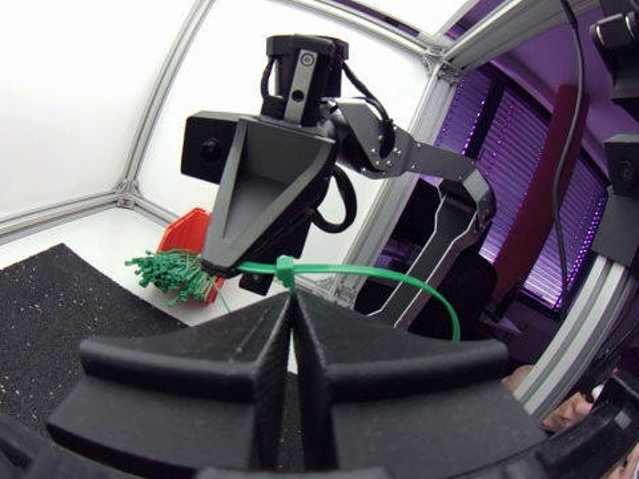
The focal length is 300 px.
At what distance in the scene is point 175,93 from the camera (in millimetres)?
733

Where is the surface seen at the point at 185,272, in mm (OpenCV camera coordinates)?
(-236, 61, 499)

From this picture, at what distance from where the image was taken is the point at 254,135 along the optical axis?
0.136 m

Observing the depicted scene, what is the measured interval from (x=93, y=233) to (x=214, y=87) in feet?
1.681

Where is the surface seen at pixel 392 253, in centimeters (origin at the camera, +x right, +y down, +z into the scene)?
(46.4, 9.2, 189.0)

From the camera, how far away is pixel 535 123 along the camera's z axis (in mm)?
2187

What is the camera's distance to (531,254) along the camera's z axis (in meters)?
1.910

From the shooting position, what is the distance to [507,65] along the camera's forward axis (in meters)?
1.816

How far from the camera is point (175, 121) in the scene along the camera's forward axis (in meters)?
0.757

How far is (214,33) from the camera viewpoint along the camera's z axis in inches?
26.87

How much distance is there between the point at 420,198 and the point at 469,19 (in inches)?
54.65

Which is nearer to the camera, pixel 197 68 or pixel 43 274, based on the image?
pixel 43 274

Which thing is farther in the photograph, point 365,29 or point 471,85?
point 471,85

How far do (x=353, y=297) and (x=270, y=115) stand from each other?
72.4cm

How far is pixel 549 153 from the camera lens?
6.274ft

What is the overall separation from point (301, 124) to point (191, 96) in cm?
77.2

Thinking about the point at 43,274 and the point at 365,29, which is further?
the point at 365,29
